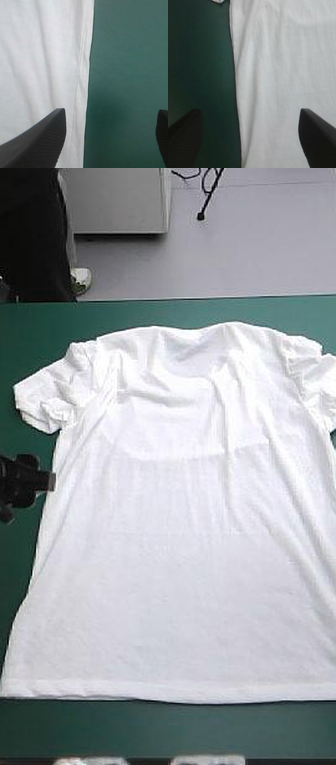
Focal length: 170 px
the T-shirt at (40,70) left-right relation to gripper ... left
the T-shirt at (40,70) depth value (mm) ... 259
